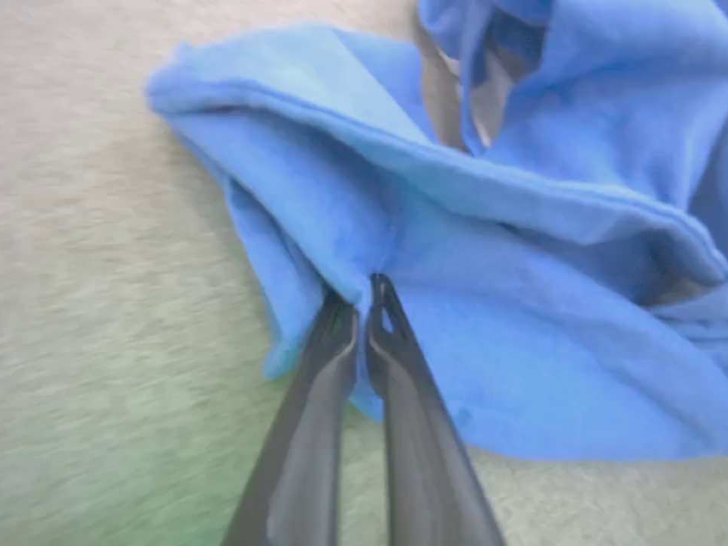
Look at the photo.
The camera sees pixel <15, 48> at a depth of 4.5 inches.
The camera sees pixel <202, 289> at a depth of 4.2 inches.
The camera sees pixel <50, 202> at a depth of 4.0 inches.
